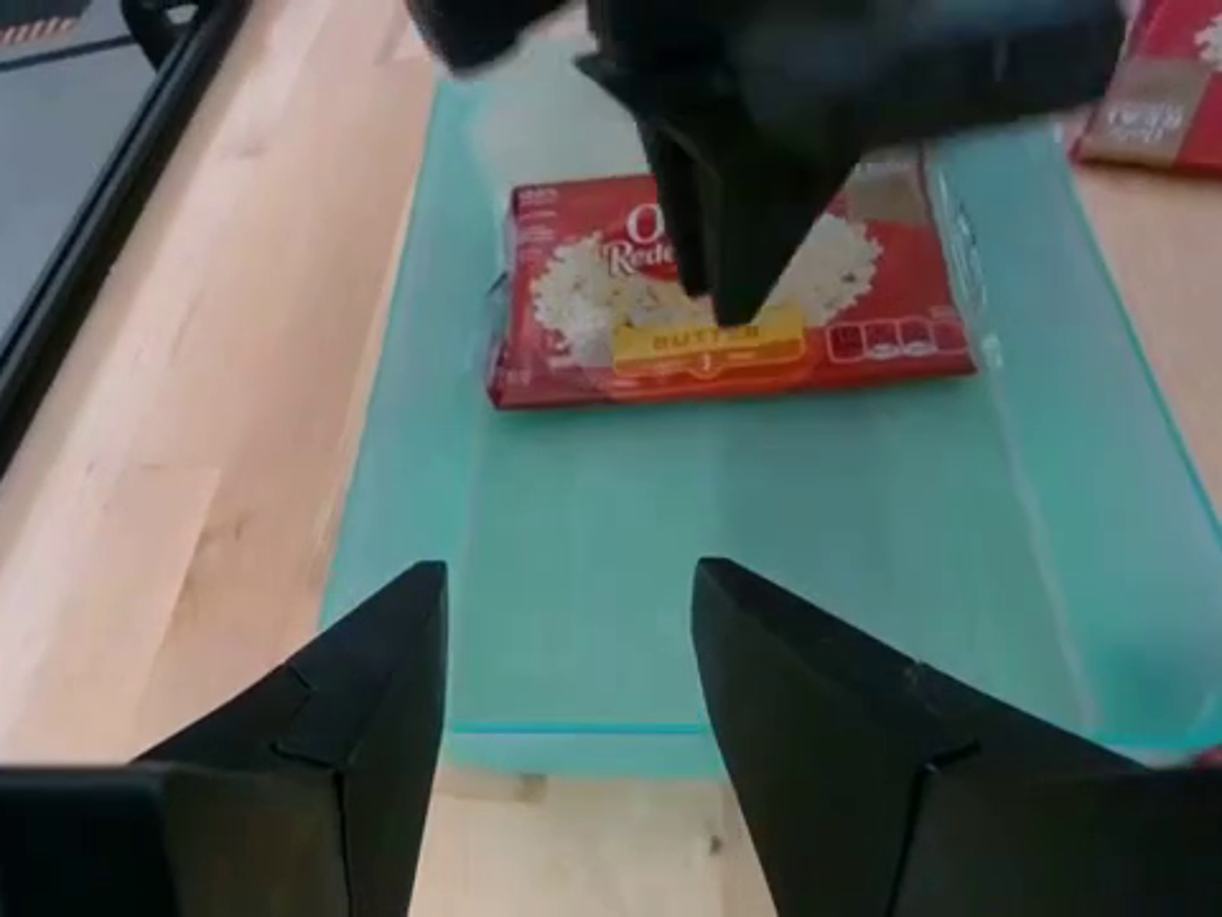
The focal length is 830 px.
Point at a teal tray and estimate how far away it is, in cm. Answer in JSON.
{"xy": [978, 510], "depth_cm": 23.2}
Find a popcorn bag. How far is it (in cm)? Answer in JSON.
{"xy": [609, 340], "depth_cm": 28.6}
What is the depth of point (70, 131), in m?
2.430
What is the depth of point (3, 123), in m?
2.579
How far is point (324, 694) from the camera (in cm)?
7.0
